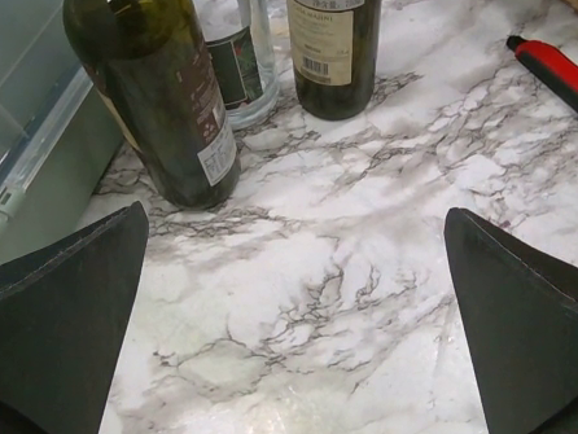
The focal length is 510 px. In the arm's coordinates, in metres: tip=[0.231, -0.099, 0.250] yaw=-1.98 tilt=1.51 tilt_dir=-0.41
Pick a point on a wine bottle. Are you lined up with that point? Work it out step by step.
Wine bottle: pixel (130, 25)
Where the gripper would land, going straight down: (322, 392)
Offset right in the picture: about -0.094 m
Offset up in the picture: about 0.142 m
Picture right, in the arm's axes = (cos(yaw), sin(yaw)) = (cos(-1.98), sin(-1.98)) = (-0.398, -0.917)
Picture up, in the arm's axes = (-sin(yaw), cos(yaw)) = (0.917, -0.398)
Move = offset right * picture right + offset up * picture up = -0.094 * (-0.398, -0.917) + 0.142 * (0.917, -0.398) = (0.168, 0.030) m
Target = tip + move = (0.231, -0.099) + (0.168, 0.030) = (0.399, -0.069) m
Length of the move = sqrt(0.168^2 + 0.030^2) = 0.171 m
Lined up (within 0.02 m)? 0.171 >= 0.02, so no
